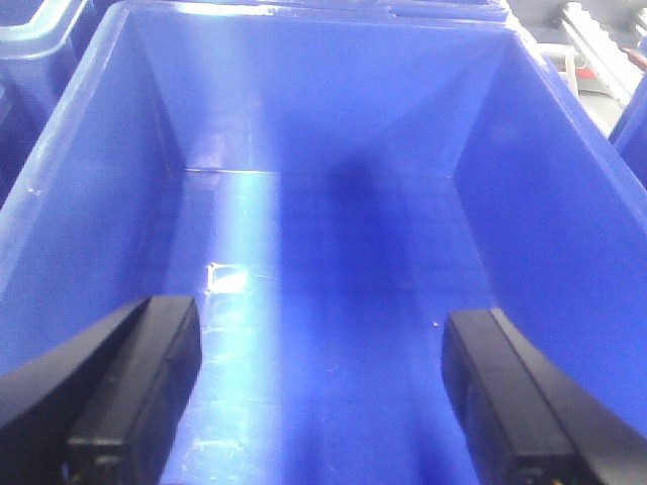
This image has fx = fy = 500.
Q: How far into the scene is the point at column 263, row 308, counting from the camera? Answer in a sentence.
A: It's 40.6 centimeters away.
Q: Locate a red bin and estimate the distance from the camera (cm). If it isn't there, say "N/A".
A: N/A
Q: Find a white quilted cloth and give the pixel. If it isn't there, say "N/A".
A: N/A
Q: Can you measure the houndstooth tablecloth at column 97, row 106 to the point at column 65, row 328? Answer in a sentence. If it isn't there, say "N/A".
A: N/A
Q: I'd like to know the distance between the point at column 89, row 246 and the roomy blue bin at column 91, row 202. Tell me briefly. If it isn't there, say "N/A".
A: Somewhere around 2.7 centimeters.
